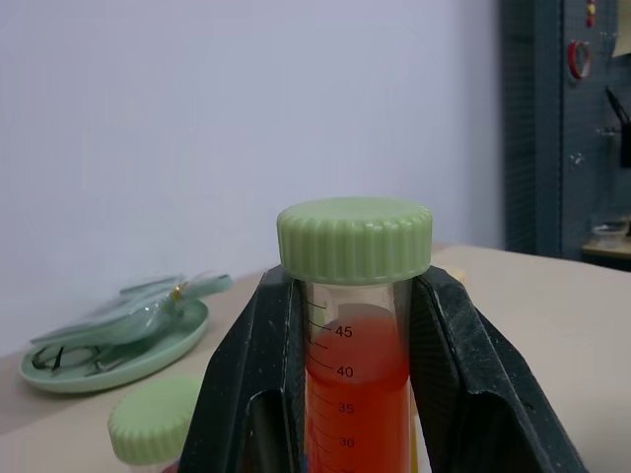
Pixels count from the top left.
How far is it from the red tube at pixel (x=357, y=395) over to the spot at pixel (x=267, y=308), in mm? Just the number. 30
